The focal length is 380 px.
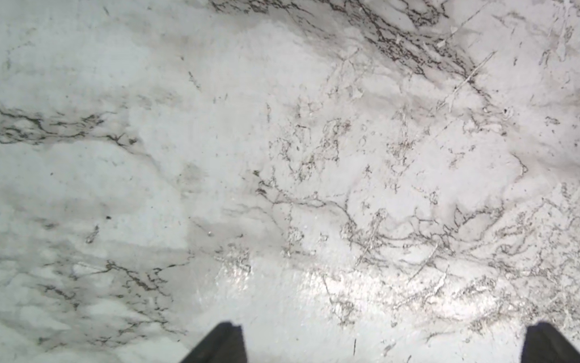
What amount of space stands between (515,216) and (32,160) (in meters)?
0.26

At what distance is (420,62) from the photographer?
0.631 feet

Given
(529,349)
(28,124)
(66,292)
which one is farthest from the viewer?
(66,292)

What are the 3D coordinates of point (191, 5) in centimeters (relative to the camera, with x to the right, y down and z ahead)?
(-4.8, -8.4, 20.0)

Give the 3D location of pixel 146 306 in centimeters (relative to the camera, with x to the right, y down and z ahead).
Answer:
(-7.5, 6.2, 24.6)

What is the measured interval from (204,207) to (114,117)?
6.3cm

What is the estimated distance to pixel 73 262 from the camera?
243 mm

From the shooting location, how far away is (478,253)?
216 millimetres

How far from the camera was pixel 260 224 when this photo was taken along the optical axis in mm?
226

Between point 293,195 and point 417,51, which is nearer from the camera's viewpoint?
point 417,51

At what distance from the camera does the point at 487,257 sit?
0.22 meters

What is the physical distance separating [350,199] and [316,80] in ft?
0.21

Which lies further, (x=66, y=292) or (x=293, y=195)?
(x=66, y=292)

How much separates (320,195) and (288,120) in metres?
0.04

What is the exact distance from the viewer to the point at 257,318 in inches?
9.50

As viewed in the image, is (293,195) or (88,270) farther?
(88,270)

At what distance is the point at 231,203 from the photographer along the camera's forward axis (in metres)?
0.23

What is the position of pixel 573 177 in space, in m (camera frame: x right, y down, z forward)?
(0.168, 0.000, 0.198)

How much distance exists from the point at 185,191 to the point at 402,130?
122 millimetres

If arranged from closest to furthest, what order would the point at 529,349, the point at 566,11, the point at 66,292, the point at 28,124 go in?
1. the point at 529,349
2. the point at 566,11
3. the point at 28,124
4. the point at 66,292

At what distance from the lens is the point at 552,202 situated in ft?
0.67

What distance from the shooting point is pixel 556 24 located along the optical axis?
177 millimetres

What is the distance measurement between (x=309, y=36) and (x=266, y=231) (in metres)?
0.10
